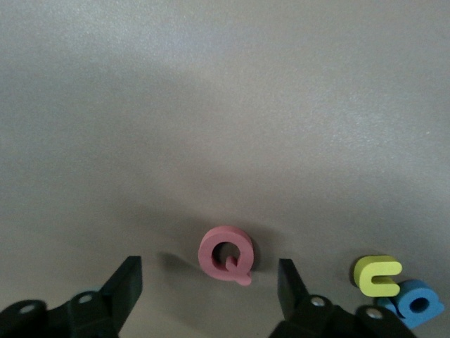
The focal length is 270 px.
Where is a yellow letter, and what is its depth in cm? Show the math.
Pixel: (377, 274)
Opposite edges: (377, 255), (377, 297)
Size in pixels = 297 - 255 = 42 px
Real size ≈ 2.5 cm
Distance = focal length × real size / size in pixels = 270 × 2.5 / 42 = 16.1 cm
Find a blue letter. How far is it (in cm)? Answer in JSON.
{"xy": [417, 303], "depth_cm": 16.5}
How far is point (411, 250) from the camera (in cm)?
16.1
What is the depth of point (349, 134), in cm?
14.8
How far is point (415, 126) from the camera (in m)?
0.146
